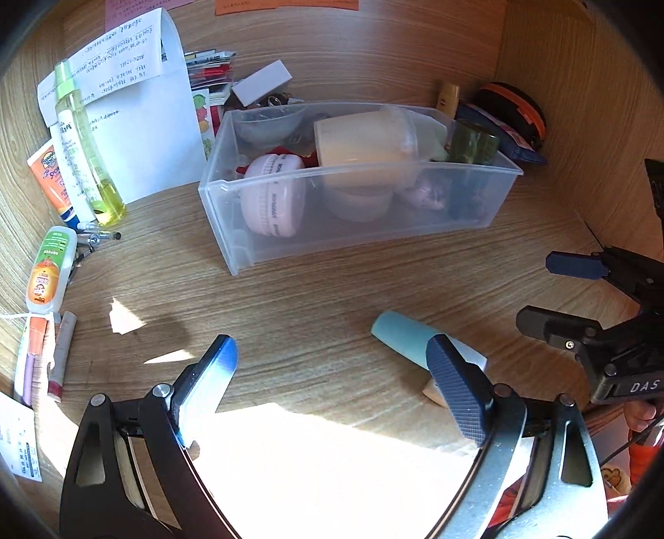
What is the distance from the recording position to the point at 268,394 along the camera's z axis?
129 millimetres

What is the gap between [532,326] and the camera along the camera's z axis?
0.357 ft

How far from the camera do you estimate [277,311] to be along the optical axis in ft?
0.537

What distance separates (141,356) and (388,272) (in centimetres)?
19.2

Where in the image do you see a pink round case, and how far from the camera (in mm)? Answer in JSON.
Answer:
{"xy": [274, 195], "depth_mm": 140}

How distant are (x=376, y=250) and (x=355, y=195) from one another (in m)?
0.058

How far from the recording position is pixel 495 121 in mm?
309

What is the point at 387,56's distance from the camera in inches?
12.03

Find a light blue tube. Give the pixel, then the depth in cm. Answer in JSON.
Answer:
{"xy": [404, 338], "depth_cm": 13.8}

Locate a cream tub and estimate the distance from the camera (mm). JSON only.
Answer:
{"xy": [361, 141], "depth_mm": 151}

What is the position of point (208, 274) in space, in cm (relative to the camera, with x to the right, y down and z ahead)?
(-9.5, 0.5, 18.0)

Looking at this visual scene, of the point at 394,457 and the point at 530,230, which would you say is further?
the point at 530,230

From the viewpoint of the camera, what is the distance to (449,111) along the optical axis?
0.358 meters

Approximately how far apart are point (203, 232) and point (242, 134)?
0.120 metres

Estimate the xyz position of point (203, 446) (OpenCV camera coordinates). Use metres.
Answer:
(-0.073, 0.101, 0.104)

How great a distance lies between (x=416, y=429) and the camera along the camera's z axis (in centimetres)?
11.7

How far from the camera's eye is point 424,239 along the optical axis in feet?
0.694

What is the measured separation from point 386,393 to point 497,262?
6.20 inches

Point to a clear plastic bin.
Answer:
(373,232)

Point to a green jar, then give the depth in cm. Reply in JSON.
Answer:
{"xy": [473, 143], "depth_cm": 15.8}

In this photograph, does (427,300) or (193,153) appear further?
(193,153)

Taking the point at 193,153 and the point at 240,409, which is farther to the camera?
the point at 193,153
